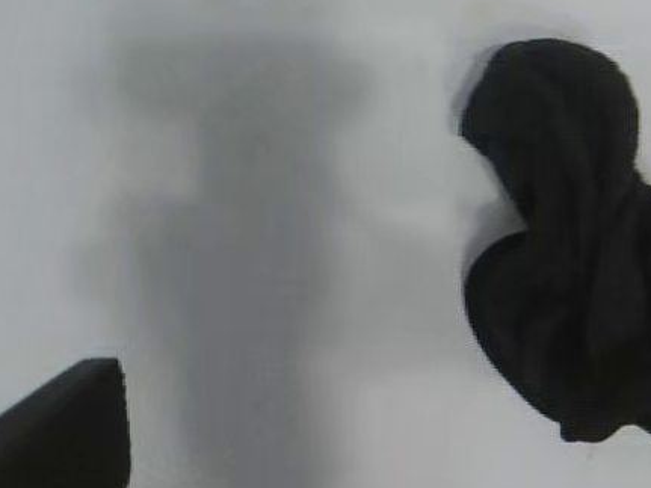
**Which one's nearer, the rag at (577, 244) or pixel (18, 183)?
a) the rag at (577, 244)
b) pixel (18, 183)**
a) the rag at (577, 244)

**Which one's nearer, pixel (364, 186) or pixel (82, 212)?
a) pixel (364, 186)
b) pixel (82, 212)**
a) pixel (364, 186)

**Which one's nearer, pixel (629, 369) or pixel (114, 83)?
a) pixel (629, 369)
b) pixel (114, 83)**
a) pixel (629, 369)

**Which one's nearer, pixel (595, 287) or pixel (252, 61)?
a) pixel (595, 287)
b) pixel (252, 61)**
a) pixel (595, 287)

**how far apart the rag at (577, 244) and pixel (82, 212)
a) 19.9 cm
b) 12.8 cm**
a) 19.9 cm

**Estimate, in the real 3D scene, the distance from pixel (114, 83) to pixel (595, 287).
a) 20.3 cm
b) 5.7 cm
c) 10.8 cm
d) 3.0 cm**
a) 20.3 cm

